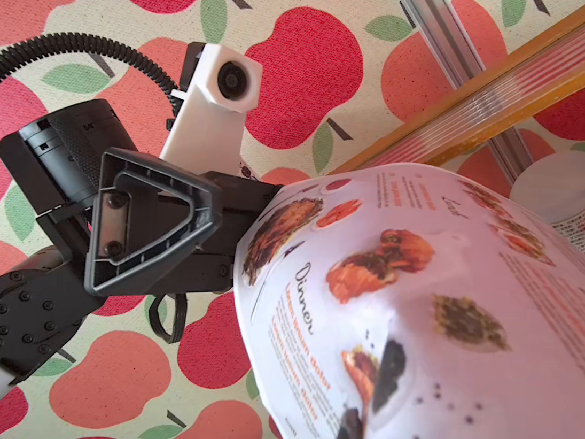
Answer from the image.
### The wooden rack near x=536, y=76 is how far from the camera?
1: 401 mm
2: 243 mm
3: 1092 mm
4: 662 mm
2: 243 mm

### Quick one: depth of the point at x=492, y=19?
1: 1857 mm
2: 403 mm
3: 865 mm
2: 403 mm

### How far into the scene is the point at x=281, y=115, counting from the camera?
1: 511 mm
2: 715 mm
1: 511 mm

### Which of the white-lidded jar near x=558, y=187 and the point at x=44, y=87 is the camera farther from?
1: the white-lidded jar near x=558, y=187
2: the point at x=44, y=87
2: the point at x=44, y=87

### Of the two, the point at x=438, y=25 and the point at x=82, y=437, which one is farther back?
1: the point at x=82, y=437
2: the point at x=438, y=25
1: the point at x=82, y=437

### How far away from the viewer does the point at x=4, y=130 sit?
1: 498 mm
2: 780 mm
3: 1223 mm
1: 498 mm

